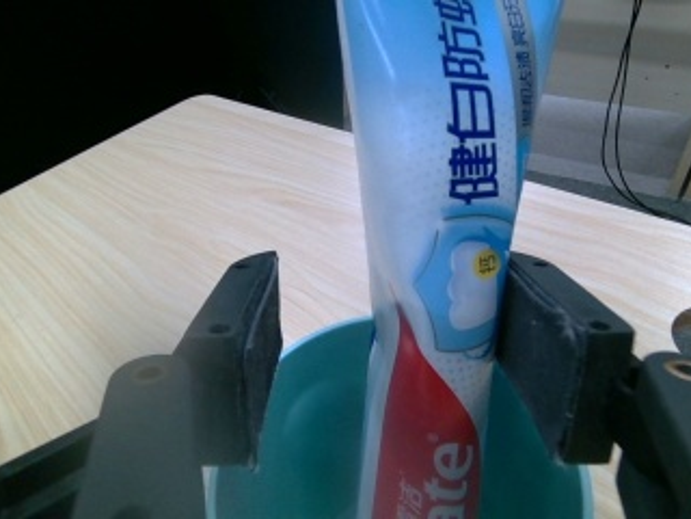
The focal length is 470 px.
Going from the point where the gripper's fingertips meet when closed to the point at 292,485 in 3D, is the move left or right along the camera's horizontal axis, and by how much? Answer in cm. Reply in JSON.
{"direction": "left", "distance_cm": 2.6}

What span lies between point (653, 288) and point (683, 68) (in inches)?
44.93

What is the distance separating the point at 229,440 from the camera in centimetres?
7.6

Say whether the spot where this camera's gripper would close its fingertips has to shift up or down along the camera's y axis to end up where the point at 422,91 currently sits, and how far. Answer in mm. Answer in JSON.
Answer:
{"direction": "up", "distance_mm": 33}

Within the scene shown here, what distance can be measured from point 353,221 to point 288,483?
0.216m

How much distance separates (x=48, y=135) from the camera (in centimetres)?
86.0

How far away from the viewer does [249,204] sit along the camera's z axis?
0.378 metres

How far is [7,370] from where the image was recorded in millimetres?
281

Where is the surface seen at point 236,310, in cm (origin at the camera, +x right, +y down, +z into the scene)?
(-1.8, 0.9, 8.0)

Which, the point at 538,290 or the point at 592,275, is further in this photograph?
the point at 592,275

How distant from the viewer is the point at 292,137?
1.479ft

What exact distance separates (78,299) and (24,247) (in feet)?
0.331

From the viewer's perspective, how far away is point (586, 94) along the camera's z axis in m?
1.246

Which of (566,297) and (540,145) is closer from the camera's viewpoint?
(566,297)

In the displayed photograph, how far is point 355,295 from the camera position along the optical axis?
287 millimetres

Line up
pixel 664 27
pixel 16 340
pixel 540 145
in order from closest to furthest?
pixel 16 340, pixel 664 27, pixel 540 145

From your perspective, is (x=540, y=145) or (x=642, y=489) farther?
(x=540, y=145)

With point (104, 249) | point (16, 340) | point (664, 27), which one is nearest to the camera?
point (16, 340)

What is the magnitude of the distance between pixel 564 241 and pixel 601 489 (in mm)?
155

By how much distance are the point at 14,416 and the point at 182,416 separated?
0.866 feet

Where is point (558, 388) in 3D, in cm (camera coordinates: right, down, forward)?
(3.4, 2.1, 7.5)

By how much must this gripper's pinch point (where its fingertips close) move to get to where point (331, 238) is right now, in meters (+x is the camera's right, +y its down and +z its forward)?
(-0.018, -0.021, 0.219)

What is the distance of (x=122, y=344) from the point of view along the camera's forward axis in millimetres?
284

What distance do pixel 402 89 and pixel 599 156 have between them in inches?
58.04

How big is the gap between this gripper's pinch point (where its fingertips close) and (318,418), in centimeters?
6.3

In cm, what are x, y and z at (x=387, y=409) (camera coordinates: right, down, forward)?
(0.8, 2.9, 9.1)

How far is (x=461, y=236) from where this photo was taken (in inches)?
3.10
